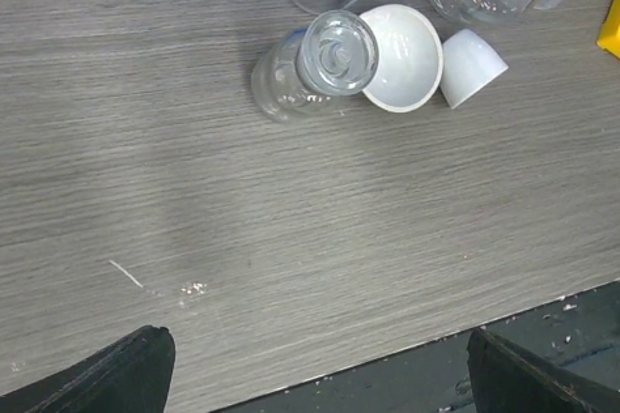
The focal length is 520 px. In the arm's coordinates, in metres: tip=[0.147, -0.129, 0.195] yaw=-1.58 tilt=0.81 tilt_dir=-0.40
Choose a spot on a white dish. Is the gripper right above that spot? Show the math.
White dish: at (410, 71)
Spot straight below the gripper: (210, 263)
Offset right in the picture ≈ 0.129 m
Offset up in the picture ≈ 0.122 m
Picture right, in the arm's axes = (cos(yaw), sin(yaw)) = (cos(-1.58), sin(-1.58)) = (-0.009, -1.000)
Picture up, in the arm's axes = (-sin(yaw), cos(yaw)) = (1.000, -0.009)
Move = offset right × picture right + offset up × picture up = 0.129 × (-0.009, -1.000) + 0.122 × (1.000, -0.009) = (0.121, -0.130) m
Target = tip + move = (0.147, -0.129) + (0.121, -0.130) = (0.268, -0.259) m
Length of the move = √(0.121² + (-0.130)²) = 0.178 m
Lined up (within 0.02 m)? 0.178 ≥ 0.02, so no
